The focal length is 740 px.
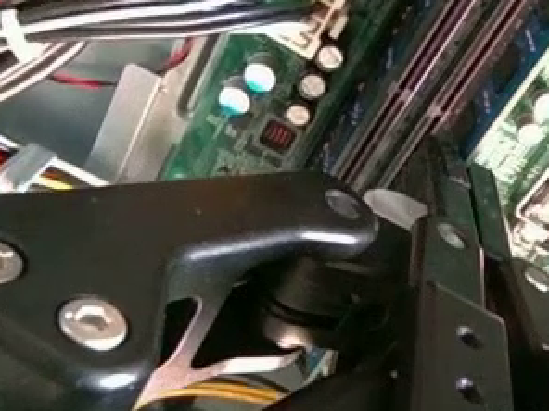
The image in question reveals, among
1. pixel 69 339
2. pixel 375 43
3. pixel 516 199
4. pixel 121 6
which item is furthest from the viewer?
pixel 516 199

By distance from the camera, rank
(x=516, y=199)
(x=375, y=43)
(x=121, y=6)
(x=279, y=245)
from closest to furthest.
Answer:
(x=279, y=245)
(x=121, y=6)
(x=375, y=43)
(x=516, y=199)

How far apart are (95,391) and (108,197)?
0.032m

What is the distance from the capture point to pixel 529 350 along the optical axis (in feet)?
0.344

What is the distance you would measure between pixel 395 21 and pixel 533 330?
9.0 cm

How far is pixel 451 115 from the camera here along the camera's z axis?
184 millimetres

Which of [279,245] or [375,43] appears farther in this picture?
[375,43]

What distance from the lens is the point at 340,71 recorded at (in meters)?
0.182

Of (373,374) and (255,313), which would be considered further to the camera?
(255,313)

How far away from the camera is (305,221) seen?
11.1 centimetres

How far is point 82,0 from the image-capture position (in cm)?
13.8

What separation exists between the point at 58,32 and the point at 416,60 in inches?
3.00

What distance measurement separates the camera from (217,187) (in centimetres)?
11.0

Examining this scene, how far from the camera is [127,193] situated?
10.1 centimetres

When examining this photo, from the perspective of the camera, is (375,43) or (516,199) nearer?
(375,43)

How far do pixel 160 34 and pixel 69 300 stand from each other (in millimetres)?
74

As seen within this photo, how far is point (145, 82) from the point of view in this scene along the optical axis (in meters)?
0.209

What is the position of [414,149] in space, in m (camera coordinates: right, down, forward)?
(0.036, -0.014, 0.186)

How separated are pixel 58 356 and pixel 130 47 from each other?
0.151 meters

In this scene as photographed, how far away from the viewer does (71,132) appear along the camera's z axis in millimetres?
230

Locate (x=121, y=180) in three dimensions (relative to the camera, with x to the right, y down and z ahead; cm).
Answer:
(-4.4, -0.7, 22.9)

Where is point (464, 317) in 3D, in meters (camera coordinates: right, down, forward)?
(0.026, 0.015, 0.098)
